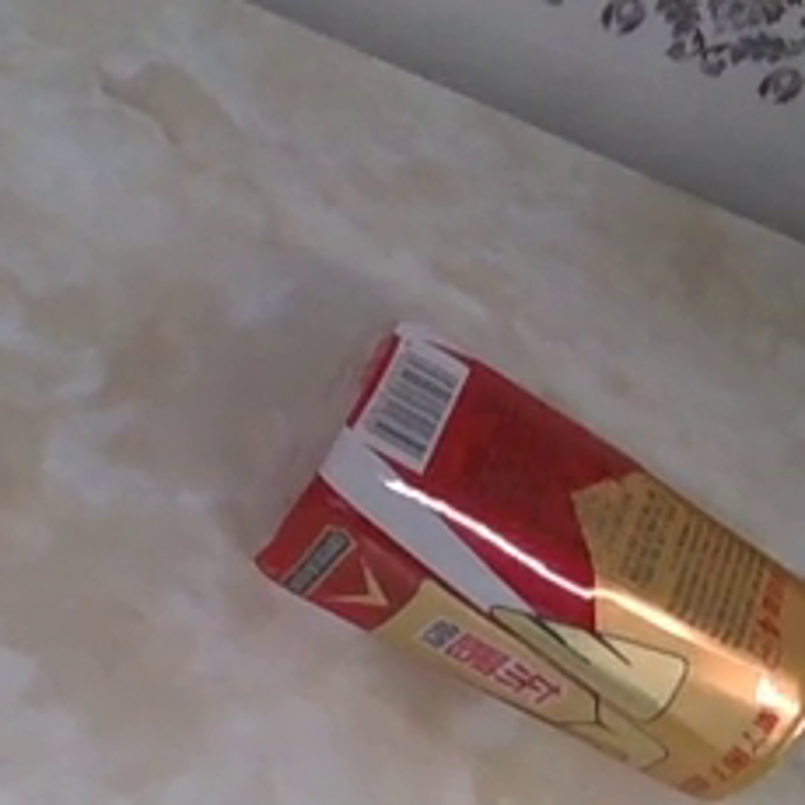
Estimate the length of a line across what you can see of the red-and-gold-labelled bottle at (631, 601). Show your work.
True size ≈ 6.4 cm
Edge pixels: (564, 726), (688, 498)
Size in pixels = √((688 - 564)² + (726 - 498)²) = 260 px
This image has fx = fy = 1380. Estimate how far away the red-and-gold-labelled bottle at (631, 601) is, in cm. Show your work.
Depth = focal length × true size / size in pixels = 1380 × 6.4 / 260 = 34.0 cm
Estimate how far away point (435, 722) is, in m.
0.37
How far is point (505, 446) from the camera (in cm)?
32.9
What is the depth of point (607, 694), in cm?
33.2
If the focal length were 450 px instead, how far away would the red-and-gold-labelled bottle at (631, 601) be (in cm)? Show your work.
Depth = focal length × true size / size in pixels = 450 × 6.4 / 260 = 11.1 cm
